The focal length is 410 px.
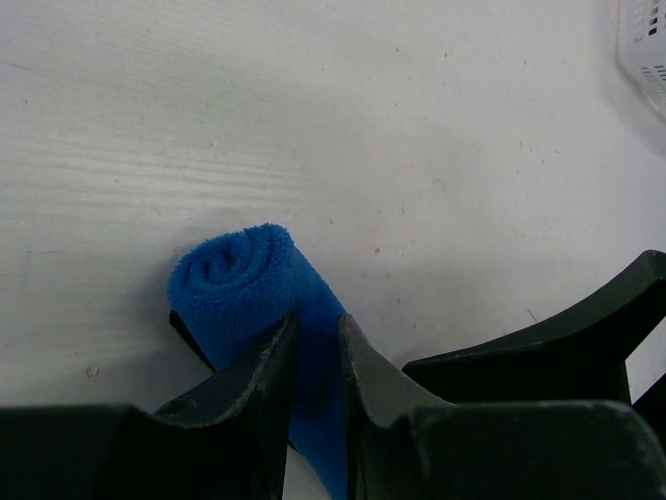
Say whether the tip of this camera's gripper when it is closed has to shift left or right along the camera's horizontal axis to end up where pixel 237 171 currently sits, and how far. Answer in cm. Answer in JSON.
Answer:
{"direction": "left", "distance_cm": 3.3}

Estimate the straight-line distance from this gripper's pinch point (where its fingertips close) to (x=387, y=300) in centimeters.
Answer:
7.6

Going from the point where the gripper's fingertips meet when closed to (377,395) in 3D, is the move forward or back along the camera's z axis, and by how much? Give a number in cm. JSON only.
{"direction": "back", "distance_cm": 7.0}

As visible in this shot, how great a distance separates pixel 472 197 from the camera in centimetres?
26.6

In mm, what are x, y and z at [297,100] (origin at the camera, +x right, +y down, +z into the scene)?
(-19, -68, 181)

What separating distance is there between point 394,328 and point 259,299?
0.113 metres

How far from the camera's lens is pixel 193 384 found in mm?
152

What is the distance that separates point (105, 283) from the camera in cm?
13.4

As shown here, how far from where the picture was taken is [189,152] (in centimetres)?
15.1

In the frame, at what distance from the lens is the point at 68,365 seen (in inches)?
5.01

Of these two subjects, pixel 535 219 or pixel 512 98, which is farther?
pixel 535 219

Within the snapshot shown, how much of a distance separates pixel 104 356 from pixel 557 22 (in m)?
0.410

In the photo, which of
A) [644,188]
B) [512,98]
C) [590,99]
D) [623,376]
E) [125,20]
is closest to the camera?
[125,20]

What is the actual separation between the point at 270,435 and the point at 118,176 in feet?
0.322

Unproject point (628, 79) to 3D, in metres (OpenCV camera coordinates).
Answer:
(0.327, -0.197, 0.455)

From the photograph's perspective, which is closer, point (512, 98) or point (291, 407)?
point (291, 407)

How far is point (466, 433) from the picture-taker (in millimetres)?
33

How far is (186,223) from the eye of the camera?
151mm

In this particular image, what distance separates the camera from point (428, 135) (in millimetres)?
238

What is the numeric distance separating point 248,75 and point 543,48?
0.278m

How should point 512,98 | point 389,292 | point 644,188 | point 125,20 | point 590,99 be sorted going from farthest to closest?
point 644,188 → point 590,99 → point 512,98 → point 389,292 → point 125,20

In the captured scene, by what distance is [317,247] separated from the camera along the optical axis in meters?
0.188

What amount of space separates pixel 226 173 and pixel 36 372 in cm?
9.1

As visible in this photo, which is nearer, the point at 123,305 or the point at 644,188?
the point at 123,305

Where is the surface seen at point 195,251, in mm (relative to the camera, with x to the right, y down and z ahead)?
(-49, -1, 137)

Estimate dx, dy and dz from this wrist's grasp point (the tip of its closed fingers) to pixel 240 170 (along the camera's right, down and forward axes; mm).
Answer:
(-32, -58, 16)

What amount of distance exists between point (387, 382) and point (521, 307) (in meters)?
0.258
